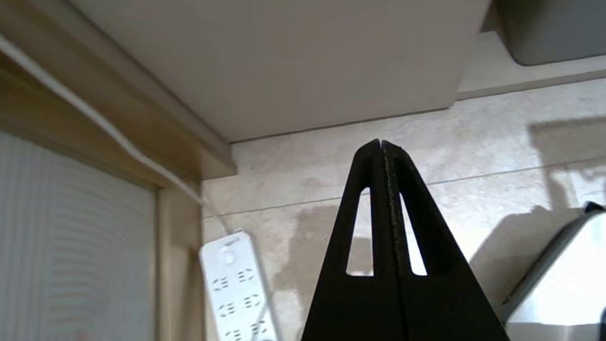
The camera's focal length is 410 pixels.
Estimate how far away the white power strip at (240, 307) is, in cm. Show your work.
Physical size ~ 9.3 cm
Edges: (213, 316), (267, 300)
Apparent size = sqrt((267 - 213)**2 + (316 - 300)**2) = 56 px
Distance = focal length * physical size / apparent size = 410 * 9.3 / 56 = 68.1 cm
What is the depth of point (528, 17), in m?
0.611
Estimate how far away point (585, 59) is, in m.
0.699
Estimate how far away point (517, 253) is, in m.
0.668
